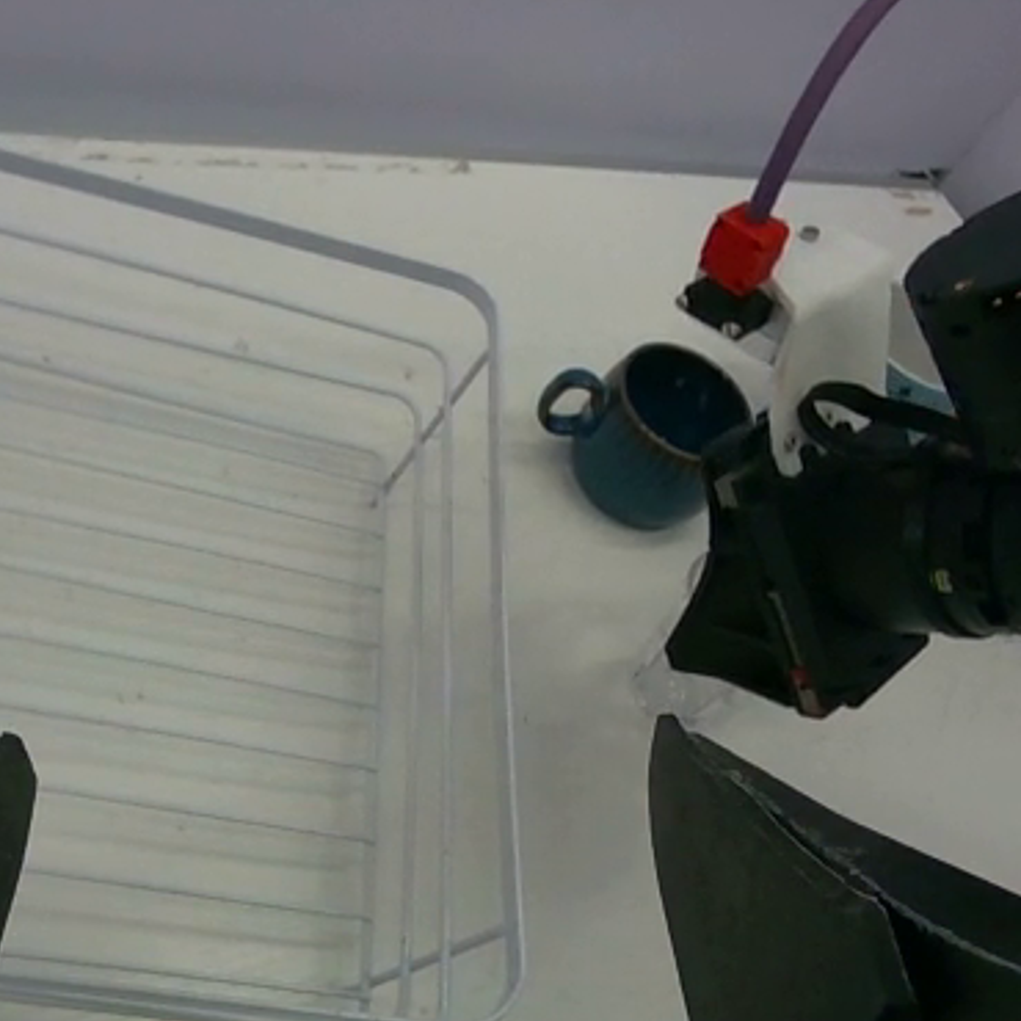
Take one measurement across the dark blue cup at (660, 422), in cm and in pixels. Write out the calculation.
Physical size: about 9.3 cm
Endpoints: (578, 473), (729, 381)
Apparent size = sqrt((729 - 578)^2 + (473 - 381)^2) = 177 px
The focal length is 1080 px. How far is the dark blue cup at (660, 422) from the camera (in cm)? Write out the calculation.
Distance from the camera = focal length * physical size / apparent size = 1080 * 9.3 / 177 = 56.7 cm
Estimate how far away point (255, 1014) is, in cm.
36.9
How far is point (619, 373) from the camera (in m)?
0.527
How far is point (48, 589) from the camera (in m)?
0.445
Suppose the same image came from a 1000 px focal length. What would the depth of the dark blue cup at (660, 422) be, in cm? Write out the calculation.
Distance from the camera = focal length * physical size / apparent size = 1000 * 9.3 / 177 = 52.5 cm
